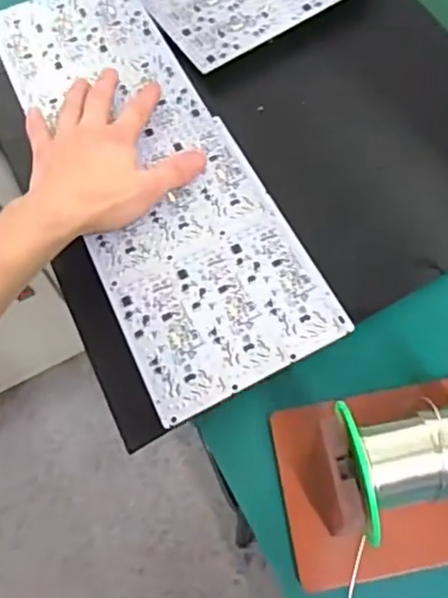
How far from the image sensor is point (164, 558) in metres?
1.04

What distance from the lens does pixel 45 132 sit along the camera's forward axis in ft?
1.55

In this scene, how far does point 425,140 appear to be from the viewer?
472 mm

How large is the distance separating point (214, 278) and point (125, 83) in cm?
20.4

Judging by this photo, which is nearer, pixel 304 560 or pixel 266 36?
pixel 304 560

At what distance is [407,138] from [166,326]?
0.25m

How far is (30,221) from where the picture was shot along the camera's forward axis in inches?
15.37

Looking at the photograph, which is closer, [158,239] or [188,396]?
[188,396]

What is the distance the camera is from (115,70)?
0.50 metres

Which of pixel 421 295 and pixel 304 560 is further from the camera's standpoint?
pixel 421 295

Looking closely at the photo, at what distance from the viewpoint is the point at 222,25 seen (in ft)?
1.70

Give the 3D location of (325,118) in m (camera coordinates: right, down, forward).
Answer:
(0.087, -0.155, 0.489)

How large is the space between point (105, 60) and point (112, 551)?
83.9cm

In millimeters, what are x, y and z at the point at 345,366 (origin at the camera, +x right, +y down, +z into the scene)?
(80, 42, 397)

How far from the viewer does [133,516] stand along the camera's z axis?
42.45 inches

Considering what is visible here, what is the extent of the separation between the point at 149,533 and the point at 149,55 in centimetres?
81.6

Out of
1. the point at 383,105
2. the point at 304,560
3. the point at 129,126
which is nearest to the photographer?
the point at 304,560

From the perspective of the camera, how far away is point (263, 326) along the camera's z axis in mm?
401

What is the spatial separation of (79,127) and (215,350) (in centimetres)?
20.5

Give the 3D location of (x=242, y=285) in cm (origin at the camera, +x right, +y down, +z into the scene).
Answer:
(1.3, -1.2, 41.4)

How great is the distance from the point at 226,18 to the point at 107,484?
84.1 cm

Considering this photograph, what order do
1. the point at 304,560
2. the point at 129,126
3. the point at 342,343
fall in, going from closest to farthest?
1. the point at 304,560
2. the point at 342,343
3. the point at 129,126

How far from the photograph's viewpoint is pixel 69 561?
1.07m
